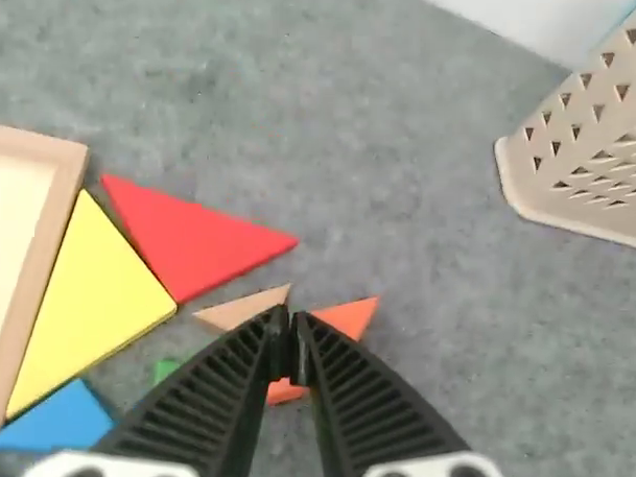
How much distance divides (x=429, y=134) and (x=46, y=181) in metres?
0.229

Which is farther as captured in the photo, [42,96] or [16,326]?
[42,96]

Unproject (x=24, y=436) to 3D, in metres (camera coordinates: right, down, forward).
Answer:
(-0.100, 0.067, 0.161)

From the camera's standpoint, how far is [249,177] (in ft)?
0.828

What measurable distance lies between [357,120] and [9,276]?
8.19 inches

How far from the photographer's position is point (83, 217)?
0.680 feet

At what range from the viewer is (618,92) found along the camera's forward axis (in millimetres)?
243

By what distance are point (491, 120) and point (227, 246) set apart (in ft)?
0.752

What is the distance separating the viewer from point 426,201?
0.948 feet

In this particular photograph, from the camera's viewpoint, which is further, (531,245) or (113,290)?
(531,245)

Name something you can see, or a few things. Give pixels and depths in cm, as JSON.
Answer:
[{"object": "orange triangle", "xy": [345, 318], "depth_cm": 22.3}, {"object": "basket", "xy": [590, 154], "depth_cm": 25.6}, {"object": "red triangle", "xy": [188, 242], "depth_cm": 21.9}]

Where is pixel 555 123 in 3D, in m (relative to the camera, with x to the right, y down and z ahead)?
(0.141, -0.068, 0.283)

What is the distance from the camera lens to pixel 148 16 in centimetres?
28.0

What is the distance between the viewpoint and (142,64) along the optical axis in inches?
10.33

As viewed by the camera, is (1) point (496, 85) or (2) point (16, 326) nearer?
(2) point (16, 326)

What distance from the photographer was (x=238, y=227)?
233 millimetres

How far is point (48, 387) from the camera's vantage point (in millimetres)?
172

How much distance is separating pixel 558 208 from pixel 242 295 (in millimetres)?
211
